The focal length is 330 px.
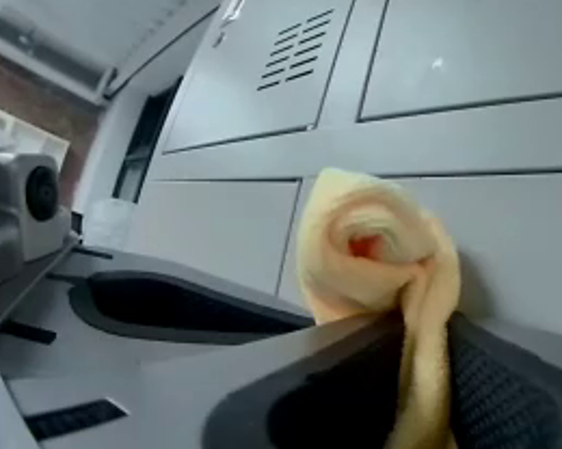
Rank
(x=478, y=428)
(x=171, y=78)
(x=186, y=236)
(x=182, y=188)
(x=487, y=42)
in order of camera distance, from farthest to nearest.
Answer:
(x=171, y=78) > (x=182, y=188) > (x=186, y=236) > (x=487, y=42) > (x=478, y=428)

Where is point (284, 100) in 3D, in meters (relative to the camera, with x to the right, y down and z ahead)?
(-0.001, -0.083, 0.218)

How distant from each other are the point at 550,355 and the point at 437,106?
4.19 inches

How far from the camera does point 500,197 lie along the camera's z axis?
9.6cm

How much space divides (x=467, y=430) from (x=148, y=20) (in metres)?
3.556

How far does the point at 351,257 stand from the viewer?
11.2 centimetres

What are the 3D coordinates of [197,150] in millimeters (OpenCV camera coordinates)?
(-76, -64, 306)

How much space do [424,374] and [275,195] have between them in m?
0.126

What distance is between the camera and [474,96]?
0.109 metres

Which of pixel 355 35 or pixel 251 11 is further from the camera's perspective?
pixel 251 11

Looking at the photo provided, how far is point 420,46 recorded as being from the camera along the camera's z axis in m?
0.137

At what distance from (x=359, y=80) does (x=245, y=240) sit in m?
0.116

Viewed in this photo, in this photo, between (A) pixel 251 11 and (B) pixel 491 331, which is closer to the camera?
(B) pixel 491 331

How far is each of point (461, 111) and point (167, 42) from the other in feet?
10.325

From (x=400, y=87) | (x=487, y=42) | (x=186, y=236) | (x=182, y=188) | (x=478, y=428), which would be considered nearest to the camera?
(x=478, y=428)

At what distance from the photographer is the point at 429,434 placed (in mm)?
101

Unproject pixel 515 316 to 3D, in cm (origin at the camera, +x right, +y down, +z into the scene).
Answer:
(7.1, 3.4, 8.7)

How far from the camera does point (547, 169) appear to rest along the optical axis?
0.083m

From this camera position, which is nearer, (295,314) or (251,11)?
(295,314)

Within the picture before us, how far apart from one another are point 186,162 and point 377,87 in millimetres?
211

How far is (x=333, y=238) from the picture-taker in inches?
4.47

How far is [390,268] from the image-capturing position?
0.109 m

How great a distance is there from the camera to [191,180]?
0.299 metres
